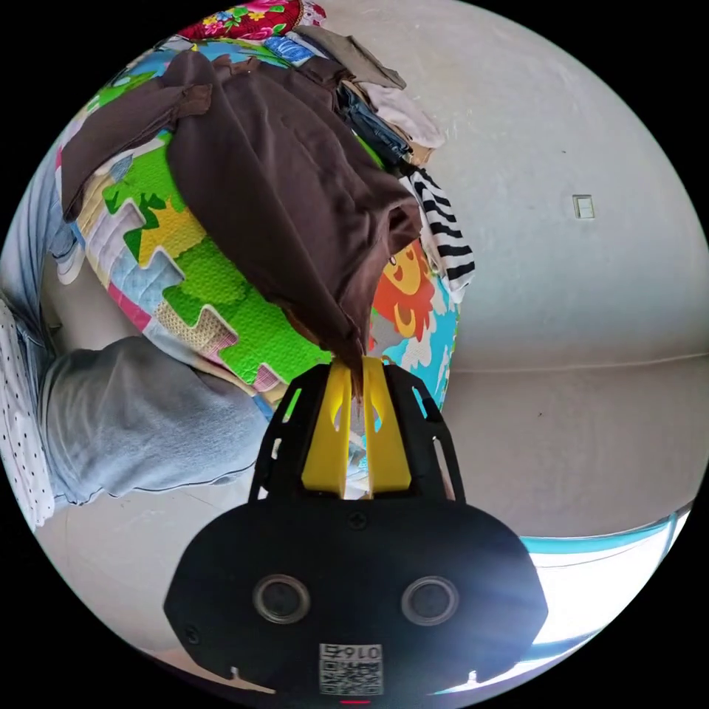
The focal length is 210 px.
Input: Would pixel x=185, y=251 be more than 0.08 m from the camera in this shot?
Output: yes
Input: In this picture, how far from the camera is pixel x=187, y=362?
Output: It's roughly 21.8 cm from the lens.
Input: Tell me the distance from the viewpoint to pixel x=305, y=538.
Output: I'd say 4.0 cm.
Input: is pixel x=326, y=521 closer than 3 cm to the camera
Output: no
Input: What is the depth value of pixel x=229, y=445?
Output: 21.1 cm or so.
